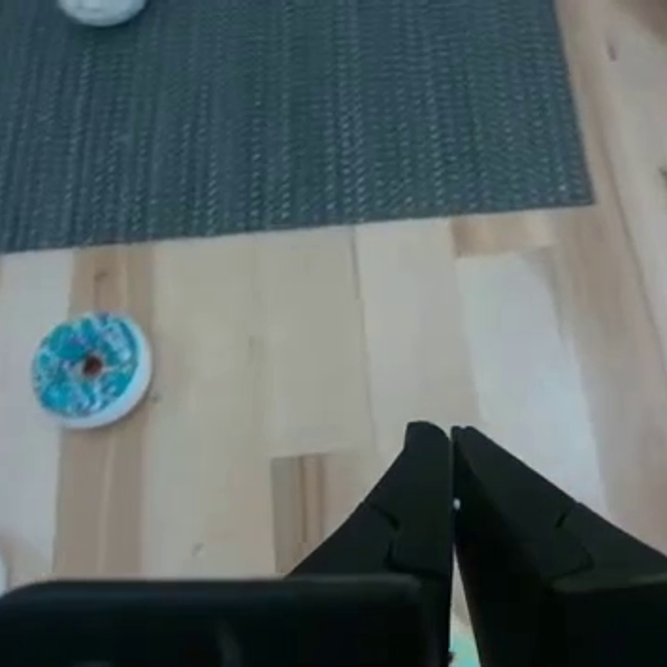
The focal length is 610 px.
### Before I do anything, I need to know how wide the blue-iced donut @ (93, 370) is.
4.7 cm

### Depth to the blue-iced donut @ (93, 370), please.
25.0 cm

